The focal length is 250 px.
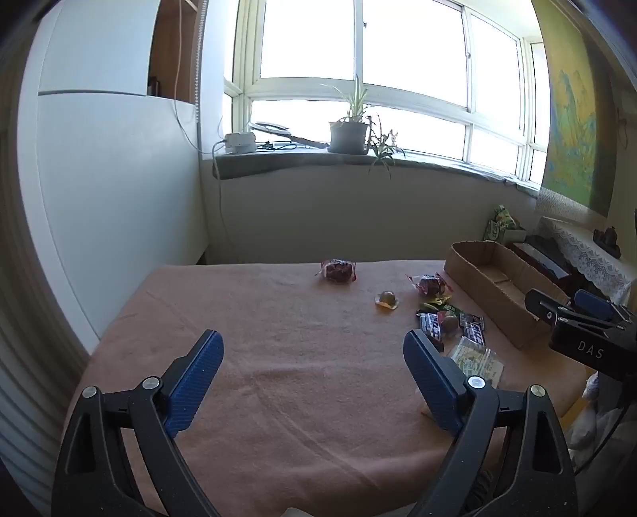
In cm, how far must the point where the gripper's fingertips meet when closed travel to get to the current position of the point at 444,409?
8.2

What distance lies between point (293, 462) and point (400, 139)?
1699 mm

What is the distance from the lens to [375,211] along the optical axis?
2.794 ft

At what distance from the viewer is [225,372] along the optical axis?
10.22 inches

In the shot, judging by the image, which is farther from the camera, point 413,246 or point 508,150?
point 508,150

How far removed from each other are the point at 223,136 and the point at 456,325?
1.05m

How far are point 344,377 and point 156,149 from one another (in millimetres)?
603

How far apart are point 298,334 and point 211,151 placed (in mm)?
748

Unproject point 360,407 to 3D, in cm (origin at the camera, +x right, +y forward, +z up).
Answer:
(5.0, 22.7, -15.4)

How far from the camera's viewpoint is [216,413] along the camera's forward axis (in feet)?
0.69

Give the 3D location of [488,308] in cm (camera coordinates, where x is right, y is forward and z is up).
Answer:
(30.1, 34.0, -7.7)

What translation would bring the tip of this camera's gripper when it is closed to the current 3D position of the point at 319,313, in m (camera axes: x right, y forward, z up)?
(0.008, 0.235, -0.041)

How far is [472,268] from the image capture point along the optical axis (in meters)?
0.37

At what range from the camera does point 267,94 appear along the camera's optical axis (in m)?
1.21

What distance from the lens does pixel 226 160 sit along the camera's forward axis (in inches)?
28.51

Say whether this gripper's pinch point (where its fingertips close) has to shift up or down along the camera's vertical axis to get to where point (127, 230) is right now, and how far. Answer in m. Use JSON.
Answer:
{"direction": "up", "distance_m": 0.100}

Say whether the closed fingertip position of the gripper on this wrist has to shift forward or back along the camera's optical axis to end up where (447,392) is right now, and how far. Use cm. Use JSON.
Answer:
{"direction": "back", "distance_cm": 6.5}

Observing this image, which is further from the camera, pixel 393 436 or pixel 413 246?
pixel 413 246

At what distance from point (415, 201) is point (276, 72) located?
46.72 inches

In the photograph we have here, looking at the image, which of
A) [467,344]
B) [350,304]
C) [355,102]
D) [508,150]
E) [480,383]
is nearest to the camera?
[480,383]

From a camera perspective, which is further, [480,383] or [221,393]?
[221,393]

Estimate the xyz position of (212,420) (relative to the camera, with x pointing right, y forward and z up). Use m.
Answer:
(-0.105, 0.201, -0.163)

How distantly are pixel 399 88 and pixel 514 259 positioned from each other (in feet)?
4.73

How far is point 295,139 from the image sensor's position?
1.10 meters

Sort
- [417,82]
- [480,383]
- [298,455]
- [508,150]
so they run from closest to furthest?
1. [480,383]
2. [298,455]
3. [417,82]
4. [508,150]

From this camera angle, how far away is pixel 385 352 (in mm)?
300

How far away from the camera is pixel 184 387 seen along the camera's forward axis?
0.229ft
